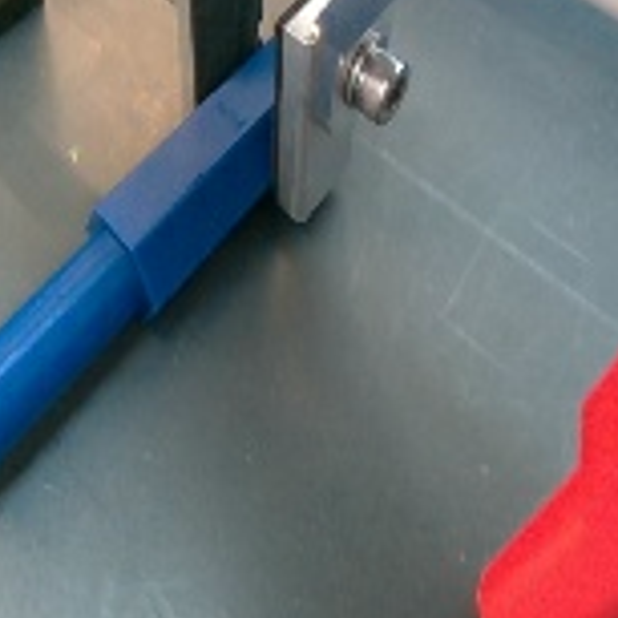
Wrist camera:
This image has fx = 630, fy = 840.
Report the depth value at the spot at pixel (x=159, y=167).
about 13.4 cm
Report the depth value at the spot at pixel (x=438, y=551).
about 12.0 cm
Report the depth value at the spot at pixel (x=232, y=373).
about 13.1 cm
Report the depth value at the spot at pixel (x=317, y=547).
about 11.8 cm
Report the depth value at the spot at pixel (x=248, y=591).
about 11.3 cm
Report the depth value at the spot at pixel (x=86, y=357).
about 12.5 cm
